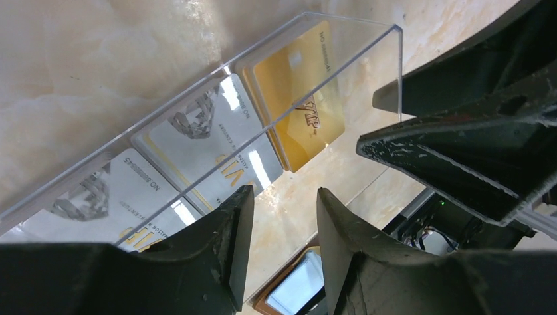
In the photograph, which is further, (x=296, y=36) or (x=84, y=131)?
(x=296, y=36)

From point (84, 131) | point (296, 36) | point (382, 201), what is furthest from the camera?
point (382, 201)

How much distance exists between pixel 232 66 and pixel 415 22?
0.575ft

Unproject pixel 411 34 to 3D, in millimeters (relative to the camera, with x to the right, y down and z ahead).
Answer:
(115, -105, 243)

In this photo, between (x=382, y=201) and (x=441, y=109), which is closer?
(x=441, y=109)

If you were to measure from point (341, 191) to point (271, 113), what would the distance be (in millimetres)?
160

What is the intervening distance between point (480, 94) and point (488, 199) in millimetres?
59

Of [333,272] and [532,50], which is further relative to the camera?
[532,50]

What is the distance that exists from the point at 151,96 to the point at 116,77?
0.017 meters

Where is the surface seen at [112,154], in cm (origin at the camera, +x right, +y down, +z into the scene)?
(-7.8, -0.1, 13.5)

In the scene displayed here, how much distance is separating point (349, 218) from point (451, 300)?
0.065 metres

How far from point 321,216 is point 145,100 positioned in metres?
0.100

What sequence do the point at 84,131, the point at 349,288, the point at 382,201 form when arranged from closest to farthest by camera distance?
the point at 349,288 → the point at 84,131 → the point at 382,201

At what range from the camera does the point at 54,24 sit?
0.108 m

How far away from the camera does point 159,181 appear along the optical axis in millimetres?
149

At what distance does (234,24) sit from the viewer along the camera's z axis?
14.8 centimetres

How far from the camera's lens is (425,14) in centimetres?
24.2

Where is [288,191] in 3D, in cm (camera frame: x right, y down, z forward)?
(0.9, 2.9, 24.4)

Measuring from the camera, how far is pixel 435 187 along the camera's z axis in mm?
151

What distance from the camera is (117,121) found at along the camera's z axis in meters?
0.136

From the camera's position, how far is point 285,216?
0.258 meters

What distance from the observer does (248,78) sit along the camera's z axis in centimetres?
15.3

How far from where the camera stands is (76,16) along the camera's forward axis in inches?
4.34
